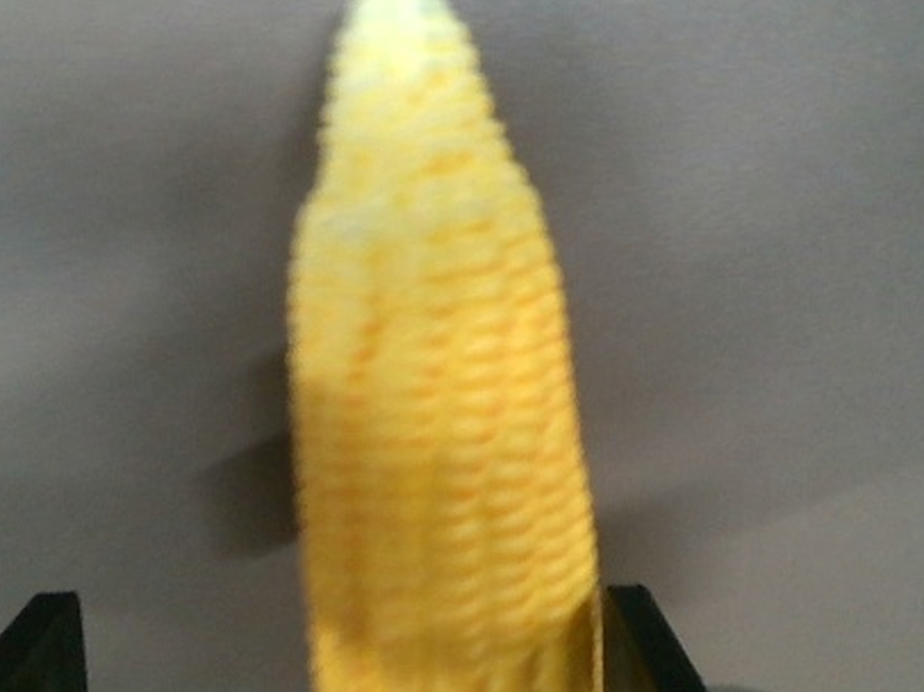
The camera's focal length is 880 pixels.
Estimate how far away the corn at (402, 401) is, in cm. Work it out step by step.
True span ≈ 4.3 cm
Endpoints: (293, 410), (572, 389)
Span in the image = √((572 - 293)² + (410 - 389)²) = 280 px
Distance from the camera = focal length · true span / span in the image = 880 · 4.3 / 280 = 13.5 cm
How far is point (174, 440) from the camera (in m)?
0.155
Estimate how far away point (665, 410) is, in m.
0.157
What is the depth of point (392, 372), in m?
0.125
